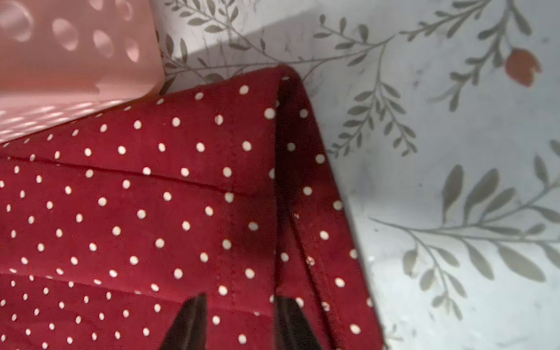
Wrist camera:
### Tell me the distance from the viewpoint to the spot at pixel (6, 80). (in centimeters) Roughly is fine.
Somewhere near 6 cm.

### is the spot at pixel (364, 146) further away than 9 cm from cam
Yes

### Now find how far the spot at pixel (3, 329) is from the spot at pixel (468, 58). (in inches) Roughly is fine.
I get 10 in.

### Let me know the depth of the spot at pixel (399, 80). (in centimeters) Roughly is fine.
Somewhere near 12 cm.

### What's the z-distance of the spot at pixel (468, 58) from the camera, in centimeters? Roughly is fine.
It's roughly 11 cm from the lens.

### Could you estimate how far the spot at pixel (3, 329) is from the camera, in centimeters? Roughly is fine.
I'd estimate 19 cm.

